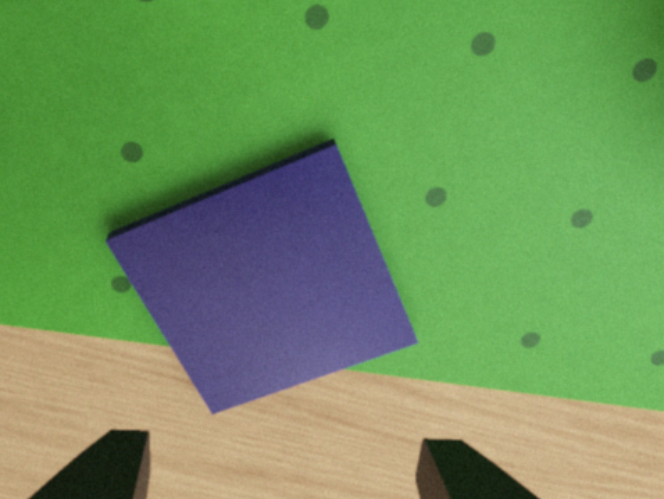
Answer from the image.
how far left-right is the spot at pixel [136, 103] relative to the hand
0.032 m to the left
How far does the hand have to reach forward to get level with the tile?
approx. 0.053 m
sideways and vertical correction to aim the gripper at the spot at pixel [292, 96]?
0.004 m to the right, 0.051 m up
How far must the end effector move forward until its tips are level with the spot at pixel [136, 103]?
approx. 0.058 m
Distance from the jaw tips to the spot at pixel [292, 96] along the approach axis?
approx. 0.057 m
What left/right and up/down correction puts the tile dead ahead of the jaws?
0.002 m to the left, 0.004 m up
